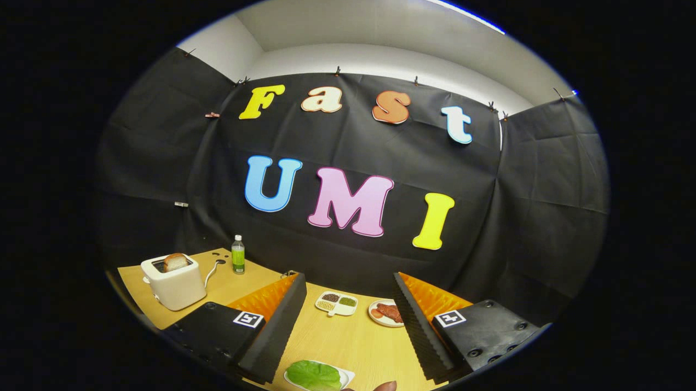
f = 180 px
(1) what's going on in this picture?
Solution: A fisheye view shows two gripper jaws reaching over a light wooden table with a toaster, a bottle and some dishes of food, with big colourful letters on a black cloth behind.
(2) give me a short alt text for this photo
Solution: A gripper over a wooden table with a toaster and food, in front of a black cloth with colourful letters.
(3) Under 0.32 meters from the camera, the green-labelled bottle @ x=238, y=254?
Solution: No.
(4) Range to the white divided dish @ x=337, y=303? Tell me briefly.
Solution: The depth is 0.563 meters.
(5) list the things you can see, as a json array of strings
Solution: ["white toaster", "bread", "bottle with green label", "white divided dish", "white plate with reddish-brown food", "white dish with green leafy item", "wooden table", "gripper jaws", "black cloth backdrop", "colourful letters", "clips"]
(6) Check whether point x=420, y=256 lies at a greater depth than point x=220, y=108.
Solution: No.
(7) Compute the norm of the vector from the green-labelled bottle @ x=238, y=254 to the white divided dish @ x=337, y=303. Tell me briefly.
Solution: Looks like 0.485 meters.
